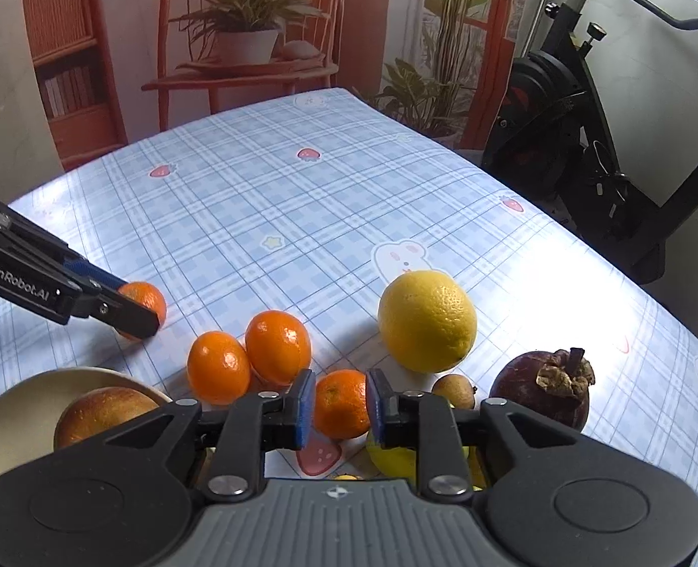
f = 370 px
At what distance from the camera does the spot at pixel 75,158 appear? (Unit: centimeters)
Approximately 72.0 cm.
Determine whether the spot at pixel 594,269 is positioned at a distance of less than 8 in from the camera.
Nope.
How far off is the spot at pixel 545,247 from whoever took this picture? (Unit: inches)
Approximately 12.5 in.
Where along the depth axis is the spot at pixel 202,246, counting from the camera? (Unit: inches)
Approximately 11.0 in.
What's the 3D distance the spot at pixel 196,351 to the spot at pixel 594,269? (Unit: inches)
Approximately 13.4 in.
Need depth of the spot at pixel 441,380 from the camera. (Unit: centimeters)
Approximately 19.8 cm.
